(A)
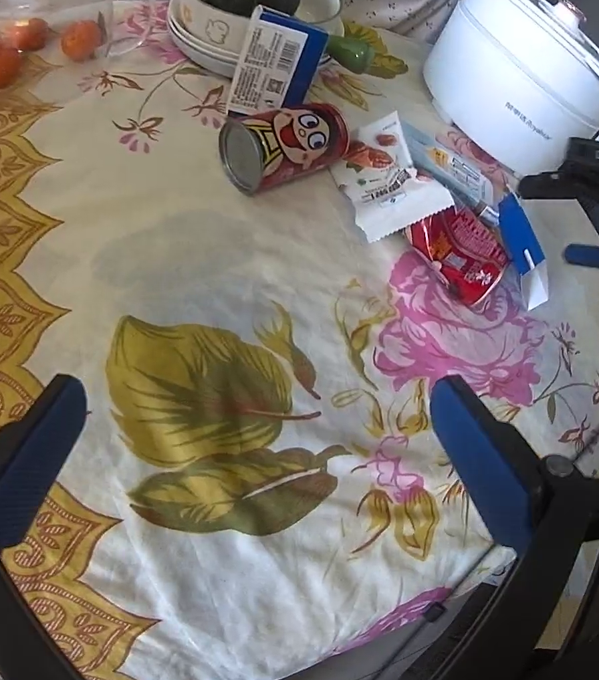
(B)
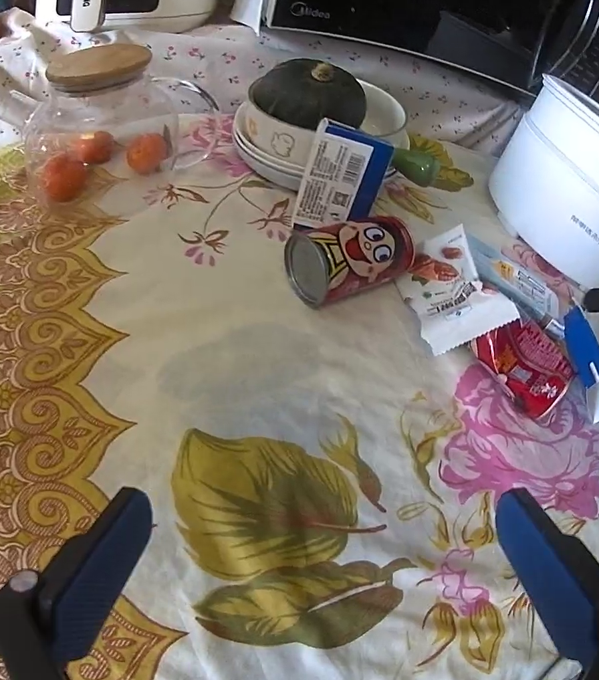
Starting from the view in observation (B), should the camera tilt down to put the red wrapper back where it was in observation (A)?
yes
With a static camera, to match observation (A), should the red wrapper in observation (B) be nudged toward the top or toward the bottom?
toward the top
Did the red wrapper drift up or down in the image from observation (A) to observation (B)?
down
